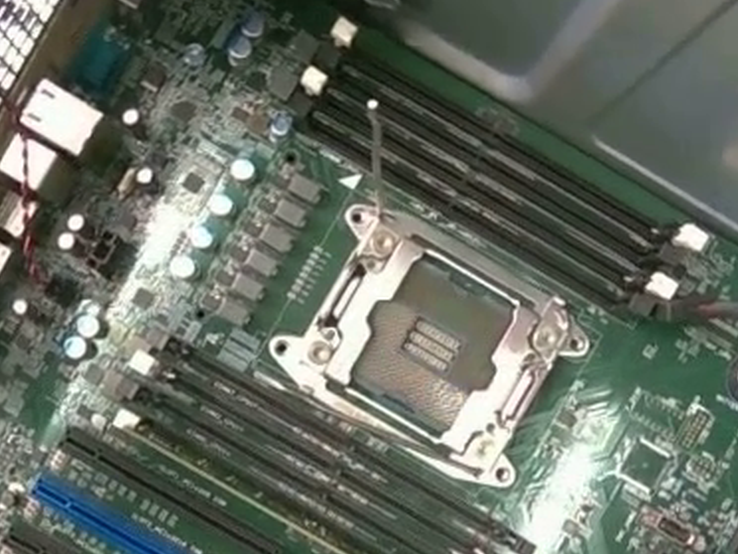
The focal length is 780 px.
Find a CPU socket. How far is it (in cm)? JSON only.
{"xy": [431, 348], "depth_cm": 28.9}
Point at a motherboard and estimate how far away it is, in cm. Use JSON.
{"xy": [280, 384], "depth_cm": 27.0}
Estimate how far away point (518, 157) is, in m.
0.286
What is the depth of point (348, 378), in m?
0.285
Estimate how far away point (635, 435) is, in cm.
29.2
